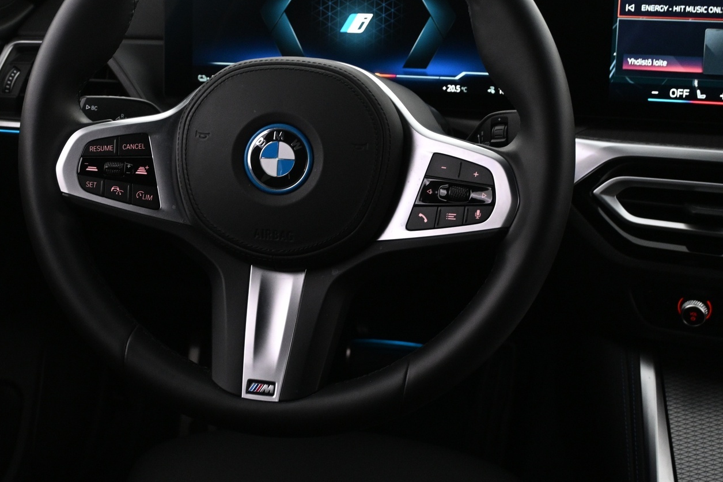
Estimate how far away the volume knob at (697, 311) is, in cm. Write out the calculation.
Opposite edges: (679, 311), (711, 311)
Actual size ≈ 2.5 cm
Size in pixels = 711 - 679 = 32 px
Focal length ≈ 1090 px
Distance = focal length · actual size / size in pixels = 1090 · 2.5 / 32 = 85.2 cm
